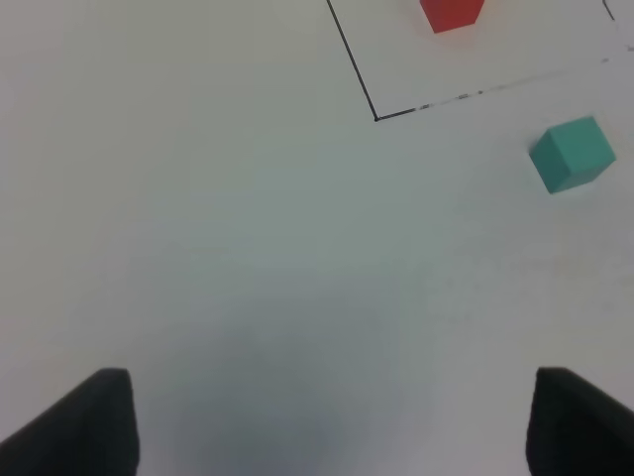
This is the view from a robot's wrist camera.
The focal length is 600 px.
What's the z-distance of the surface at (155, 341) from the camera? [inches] 17.1 in.
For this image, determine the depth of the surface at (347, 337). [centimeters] 43.9 cm.
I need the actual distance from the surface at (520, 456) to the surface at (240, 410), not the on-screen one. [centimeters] 19.4 cm.
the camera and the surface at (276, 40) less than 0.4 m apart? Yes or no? No.
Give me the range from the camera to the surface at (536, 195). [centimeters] 48.2 cm.
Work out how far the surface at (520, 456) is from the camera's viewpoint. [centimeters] 41.4 cm.
